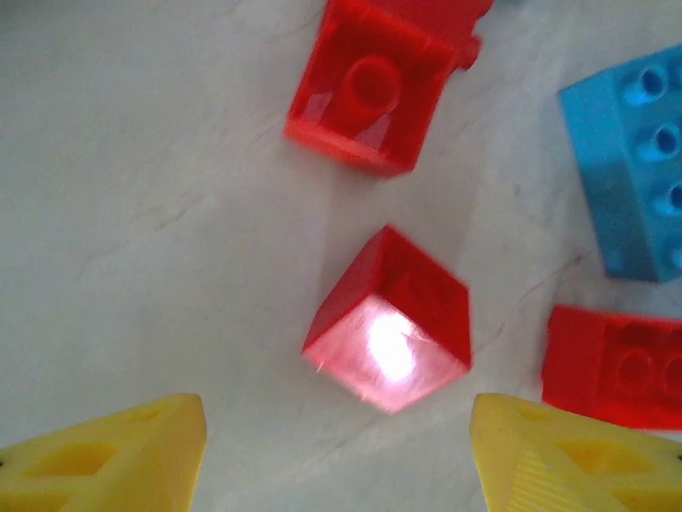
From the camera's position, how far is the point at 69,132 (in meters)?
0.105

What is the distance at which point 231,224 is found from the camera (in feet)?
0.373

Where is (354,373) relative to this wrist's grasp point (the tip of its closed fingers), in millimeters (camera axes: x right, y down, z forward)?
(4, -6, 13)

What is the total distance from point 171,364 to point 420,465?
3.18 inches

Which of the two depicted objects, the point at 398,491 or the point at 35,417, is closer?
the point at 35,417

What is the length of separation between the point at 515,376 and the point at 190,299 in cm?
10.3

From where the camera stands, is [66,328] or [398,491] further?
[398,491]

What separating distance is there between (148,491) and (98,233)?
2.65 inches

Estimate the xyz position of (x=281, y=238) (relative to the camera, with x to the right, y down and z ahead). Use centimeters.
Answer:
(-1.5, -0.5, 11.7)

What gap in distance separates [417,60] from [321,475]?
116 millimetres

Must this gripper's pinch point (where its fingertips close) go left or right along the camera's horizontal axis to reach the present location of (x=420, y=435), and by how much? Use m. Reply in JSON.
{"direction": "right", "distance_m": 0.026}

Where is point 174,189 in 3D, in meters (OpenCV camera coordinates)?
(-0.042, -0.018, 0.110)

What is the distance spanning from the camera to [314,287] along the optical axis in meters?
0.119

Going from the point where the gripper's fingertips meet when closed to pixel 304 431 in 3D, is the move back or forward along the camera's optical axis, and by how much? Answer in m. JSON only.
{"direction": "forward", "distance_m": 0.028}

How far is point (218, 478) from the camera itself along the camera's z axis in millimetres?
117

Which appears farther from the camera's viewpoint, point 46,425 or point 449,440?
point 449,440

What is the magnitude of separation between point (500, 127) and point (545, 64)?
0.025 meters

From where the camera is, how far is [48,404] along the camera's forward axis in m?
0.107

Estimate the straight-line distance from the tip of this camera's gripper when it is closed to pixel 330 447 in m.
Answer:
0.037

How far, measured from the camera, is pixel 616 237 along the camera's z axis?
0.129m

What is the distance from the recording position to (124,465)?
62 millimetres

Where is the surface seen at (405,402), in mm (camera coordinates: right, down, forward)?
(18, 38, 108)

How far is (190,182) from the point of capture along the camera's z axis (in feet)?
0.364

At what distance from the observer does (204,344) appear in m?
0.114

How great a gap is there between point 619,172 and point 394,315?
82mm
